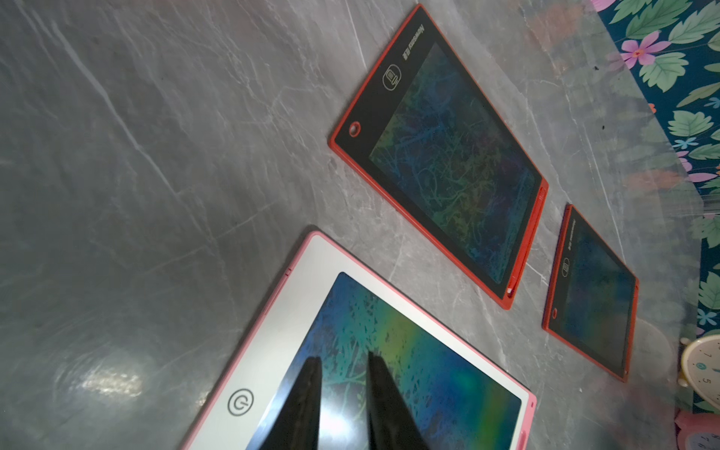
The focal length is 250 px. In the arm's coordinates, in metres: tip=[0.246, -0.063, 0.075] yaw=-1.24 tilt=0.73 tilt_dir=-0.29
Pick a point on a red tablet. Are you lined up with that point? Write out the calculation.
Red tablet: at (421, 135)
Where the gripper would land if lowered vertically: (304, 324)
Gap right in the picture: about 0.090 m
Gap up in the picture: about 0.128 m
Picture right, in the arm's axes = (cos(yaw), sin(yaw)) = (cos(-1.24), sin(-1.24)) = (0.325, -0.946)
Picture up, in the arm's axes = (-sin(yaw), cos(yaw)) = (0.946, 0.325)
Move = gap right * picture right + gap up * picture up = 0.090 * (0.325, -0.946) + 0.128 * (0.946, 0.325) = (0.150, -0.044) m
Goal = tip + move = (0.246, -0.063) + (0.150, -0.044) = (0.396, -0.107) m
Distance to move = sqrt(0.150^2 + (-0.044)^2) = 0.156 m
Lined up (within 0.02 m)? 0.156 >= 0.02, so no
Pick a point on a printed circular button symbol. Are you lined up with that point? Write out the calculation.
Printed circular button symbol: at (241, 399)
Where the gripper would land if lowered vertically: (304, 324)
Gap right in the picture: about -0.034 m
Gap up in the picture: about -0.033 m
Picture right, in the arm's axes = (cos(yaw), sin(yaw)) = (cos(-1.24), sin(-1.24)) = (0.325, -0.946)
Picture up, in the arm's axes = (-sin(yaw), cos(yaw)) = (0.946, 0.325)
Move = gap right * picture right + gap up * picture up = -0.034 * (0.325, -0.946) + (-0.033) * (0.946, 0.325) = (-0.042, 0.021) m
Goal = tip + move = (0.246, -0.063) + (-0.042, 0.021) = (0.204, -0.042) m
Distance to move = sqrt((-0.042)^2 + 0.021^2) = 0.047 m
Lined up (within 0.02 m)? 0.047 >= 0.02, so no
